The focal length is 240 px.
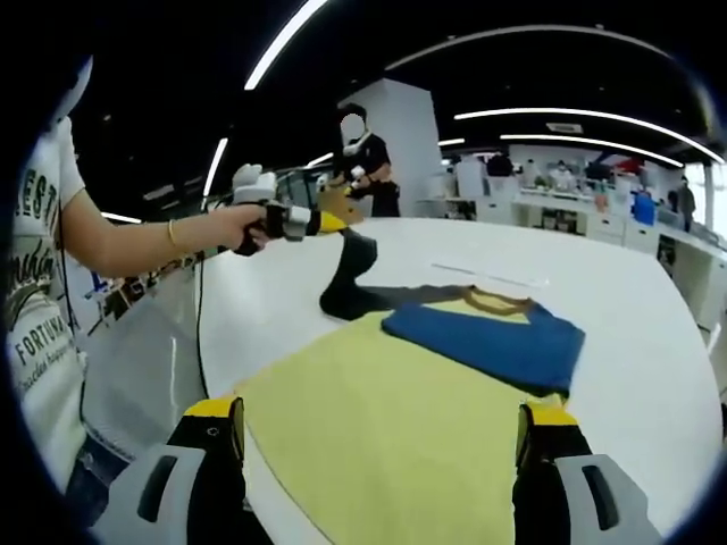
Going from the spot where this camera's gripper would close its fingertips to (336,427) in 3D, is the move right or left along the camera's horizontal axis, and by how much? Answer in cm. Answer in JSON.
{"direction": "left", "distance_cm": 5.2}

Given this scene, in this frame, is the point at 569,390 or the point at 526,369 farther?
the point at 526,369

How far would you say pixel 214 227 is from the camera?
0.259 m

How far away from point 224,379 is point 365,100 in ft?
11.840

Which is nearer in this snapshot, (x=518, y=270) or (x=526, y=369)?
(x=526, y=369)

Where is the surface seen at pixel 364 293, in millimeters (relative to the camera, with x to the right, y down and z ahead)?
(-26, 2, 511)

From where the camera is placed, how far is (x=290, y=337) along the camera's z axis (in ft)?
1.293

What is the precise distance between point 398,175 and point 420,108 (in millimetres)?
1298

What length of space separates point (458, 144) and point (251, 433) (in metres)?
6.500

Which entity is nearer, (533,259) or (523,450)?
(523,450)

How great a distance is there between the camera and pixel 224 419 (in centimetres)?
7.3

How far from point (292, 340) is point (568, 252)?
793 millimetres

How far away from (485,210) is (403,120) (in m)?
1.690

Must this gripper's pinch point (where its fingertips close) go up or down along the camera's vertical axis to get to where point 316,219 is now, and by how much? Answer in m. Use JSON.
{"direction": "up", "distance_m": 0.164}

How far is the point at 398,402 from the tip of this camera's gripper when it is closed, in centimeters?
13.3

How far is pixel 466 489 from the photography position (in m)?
0.138

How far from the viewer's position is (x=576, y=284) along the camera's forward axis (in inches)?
15.71

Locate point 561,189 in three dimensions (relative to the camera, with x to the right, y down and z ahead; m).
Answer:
(4.204, -2.354, 3.884)

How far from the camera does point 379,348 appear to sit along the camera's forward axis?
33.4cm

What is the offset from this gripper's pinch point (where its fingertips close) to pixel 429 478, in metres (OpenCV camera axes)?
(0.034, 0.103, 0.029)

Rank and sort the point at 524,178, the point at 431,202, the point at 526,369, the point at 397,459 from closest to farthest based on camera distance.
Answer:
1. the point at 397,459
2. the point at 526,369
3. the point at 431,202
4. the point at 524,178

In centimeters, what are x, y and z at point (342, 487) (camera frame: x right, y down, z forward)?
(-2.9, 17.0, 15.8)

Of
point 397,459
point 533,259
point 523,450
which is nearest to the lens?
point 523,450

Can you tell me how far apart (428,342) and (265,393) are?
0.234m

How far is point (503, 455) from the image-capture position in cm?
15.7

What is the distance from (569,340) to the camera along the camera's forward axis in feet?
0.841

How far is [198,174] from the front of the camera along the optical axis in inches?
139.93
